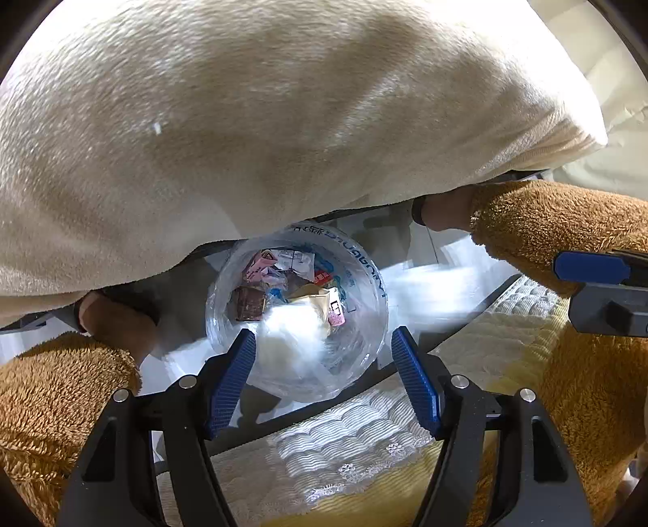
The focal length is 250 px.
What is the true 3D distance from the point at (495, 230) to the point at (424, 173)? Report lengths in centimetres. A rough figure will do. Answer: 25 cm
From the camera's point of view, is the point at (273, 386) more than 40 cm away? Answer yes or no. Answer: no
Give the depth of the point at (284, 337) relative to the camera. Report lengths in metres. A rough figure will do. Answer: 0.41 m
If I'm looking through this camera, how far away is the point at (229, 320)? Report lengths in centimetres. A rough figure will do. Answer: 36 cm
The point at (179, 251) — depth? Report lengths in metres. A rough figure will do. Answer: 0.13 m
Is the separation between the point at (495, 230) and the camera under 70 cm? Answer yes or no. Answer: yes
